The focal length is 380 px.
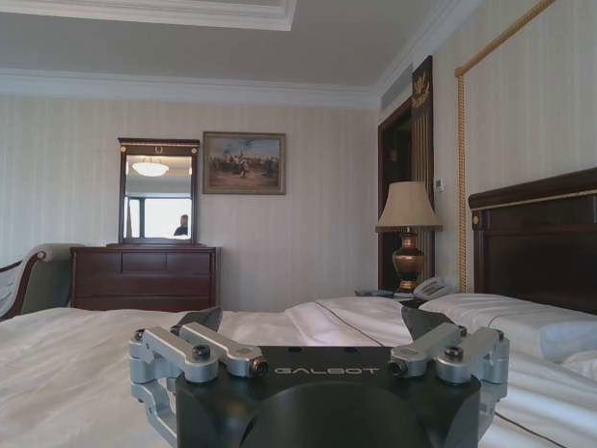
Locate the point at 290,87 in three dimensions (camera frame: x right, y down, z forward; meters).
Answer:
(-0.076, -1.334, 3.698)

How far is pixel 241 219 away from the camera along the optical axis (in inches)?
142.34

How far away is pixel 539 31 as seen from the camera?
1.692 meters

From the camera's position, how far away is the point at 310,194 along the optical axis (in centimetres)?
370.9

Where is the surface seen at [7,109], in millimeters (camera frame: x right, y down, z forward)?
(-2642, -1039, 3387)

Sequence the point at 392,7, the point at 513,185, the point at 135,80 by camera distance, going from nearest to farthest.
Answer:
the point at 513,185 → the point at 392,7 → the point at 135,80

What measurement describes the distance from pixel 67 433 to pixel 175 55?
3.107 m

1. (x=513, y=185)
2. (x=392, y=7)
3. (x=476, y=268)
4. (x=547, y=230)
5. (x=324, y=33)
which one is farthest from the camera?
(x=324, y=33)

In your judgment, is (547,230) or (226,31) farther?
(226,31)

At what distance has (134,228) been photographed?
3.470 metres

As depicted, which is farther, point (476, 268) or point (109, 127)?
point (109, 127)

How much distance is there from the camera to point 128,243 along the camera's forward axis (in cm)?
340.3

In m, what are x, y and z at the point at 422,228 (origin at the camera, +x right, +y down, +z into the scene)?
(0.777, 0.028, 2.369)

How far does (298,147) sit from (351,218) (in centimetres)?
87.5

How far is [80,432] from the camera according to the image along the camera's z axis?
1.980 ft

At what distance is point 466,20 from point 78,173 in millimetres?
3333

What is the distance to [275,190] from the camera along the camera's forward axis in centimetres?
366.5

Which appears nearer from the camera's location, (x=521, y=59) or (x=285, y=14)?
(x=521, y=59)

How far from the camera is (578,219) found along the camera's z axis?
1.425 metres

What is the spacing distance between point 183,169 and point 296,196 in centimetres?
109.8

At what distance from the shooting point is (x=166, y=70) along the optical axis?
3.366 metres

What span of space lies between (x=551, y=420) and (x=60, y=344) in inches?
45.61

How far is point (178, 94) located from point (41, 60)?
3.660 ft
